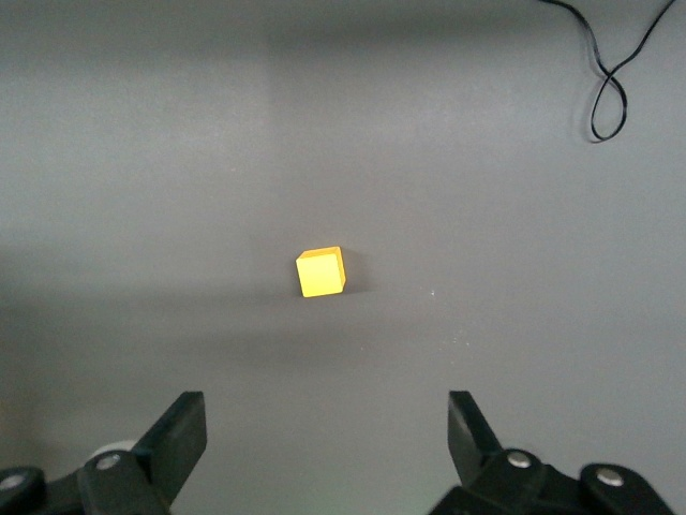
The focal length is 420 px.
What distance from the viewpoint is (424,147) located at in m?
0.52

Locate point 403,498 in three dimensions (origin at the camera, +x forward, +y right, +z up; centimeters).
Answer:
(63.2, 8.8, -36.7)

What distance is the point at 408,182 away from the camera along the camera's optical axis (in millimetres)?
529

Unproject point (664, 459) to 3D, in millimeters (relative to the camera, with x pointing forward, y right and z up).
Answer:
(583, 451, -284)

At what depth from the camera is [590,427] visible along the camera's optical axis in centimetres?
58.2

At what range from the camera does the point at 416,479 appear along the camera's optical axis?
622 millimetres

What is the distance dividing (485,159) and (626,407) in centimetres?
39.9

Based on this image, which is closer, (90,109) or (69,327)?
(90,109)

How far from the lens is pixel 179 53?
20.36 inches

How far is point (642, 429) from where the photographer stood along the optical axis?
22.69 inches

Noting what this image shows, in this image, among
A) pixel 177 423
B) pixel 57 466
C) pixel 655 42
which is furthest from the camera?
pixel 57 466

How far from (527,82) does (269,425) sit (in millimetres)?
584

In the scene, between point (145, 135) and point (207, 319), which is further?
point (207, 319)

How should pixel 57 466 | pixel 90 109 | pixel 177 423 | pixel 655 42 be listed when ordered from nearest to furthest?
pixel 177 423 < pixel 655 42 < pixel 90 109 < pixel 57 466

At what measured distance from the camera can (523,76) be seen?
491mm

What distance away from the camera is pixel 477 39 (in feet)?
1.60

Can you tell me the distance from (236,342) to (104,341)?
8.00 inches

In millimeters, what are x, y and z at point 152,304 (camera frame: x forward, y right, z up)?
(595, -278, -65)

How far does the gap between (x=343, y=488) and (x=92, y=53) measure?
704mm

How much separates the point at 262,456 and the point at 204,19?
614 millimetres

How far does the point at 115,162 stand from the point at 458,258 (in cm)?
47.5

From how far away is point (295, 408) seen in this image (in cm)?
61.2
